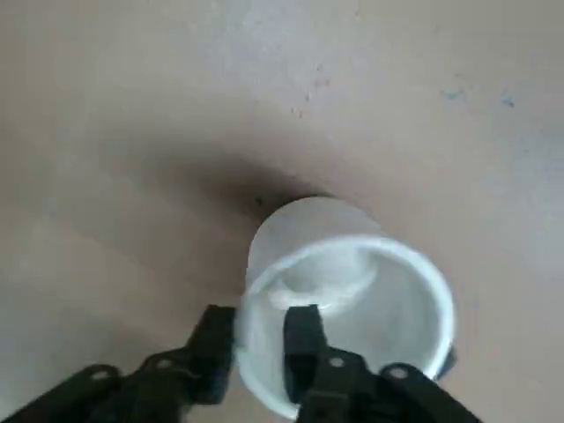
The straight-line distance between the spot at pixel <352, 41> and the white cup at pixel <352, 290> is 14.5 centimetres.
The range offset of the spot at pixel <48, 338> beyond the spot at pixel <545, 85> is 4.1 centimetres.
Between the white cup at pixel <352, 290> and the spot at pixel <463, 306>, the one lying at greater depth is the spot at pixel <463, 306>.
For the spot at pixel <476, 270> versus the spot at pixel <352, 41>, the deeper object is the spot at pixel <476, 270>.
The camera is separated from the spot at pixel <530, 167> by 21.5 centimetres.
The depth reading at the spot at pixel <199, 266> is 22.8 centimetres.
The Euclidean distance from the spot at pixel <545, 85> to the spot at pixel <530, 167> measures 4.9 centimetres.
